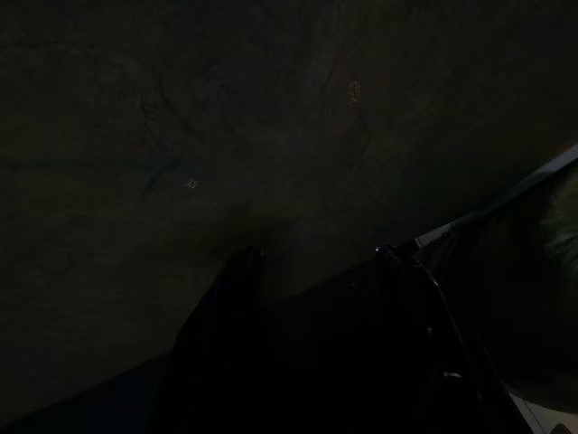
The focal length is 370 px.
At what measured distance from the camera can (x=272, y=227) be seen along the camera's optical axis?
0.34 meters

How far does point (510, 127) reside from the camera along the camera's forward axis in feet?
1.32

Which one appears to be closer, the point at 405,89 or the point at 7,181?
the point at 7,181

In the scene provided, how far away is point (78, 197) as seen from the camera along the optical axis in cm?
18.0

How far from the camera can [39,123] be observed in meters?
0.14

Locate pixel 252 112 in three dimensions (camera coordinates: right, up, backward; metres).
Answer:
(-0.019, 0.052, -0.182)

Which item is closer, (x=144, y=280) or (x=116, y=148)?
(x=116, y=148)

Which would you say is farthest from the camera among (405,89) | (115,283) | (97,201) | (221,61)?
(115,283)

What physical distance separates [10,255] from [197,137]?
12.2 centimetres

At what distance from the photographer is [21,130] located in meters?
0.14

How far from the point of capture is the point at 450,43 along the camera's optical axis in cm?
20.6

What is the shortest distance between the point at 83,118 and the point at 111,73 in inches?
0.94

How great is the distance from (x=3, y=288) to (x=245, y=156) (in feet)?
0.55

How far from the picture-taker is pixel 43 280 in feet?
0.77

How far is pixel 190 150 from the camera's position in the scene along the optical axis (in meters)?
0.19

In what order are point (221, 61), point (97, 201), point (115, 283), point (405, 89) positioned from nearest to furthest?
point (221, 61), point (97, 201), point (405, 89), point (115, 283)

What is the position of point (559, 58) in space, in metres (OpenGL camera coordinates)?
(0.215, 0.127, -0.291)

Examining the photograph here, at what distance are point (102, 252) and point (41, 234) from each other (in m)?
0.05

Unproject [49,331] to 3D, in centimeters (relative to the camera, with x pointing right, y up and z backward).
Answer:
(-20.9, -9.9, -31.4)

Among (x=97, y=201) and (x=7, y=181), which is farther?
(x=97, y=201)

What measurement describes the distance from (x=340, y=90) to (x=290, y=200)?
0.392 feet

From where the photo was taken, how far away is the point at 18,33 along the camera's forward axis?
0.11 metres

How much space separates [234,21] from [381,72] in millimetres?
97
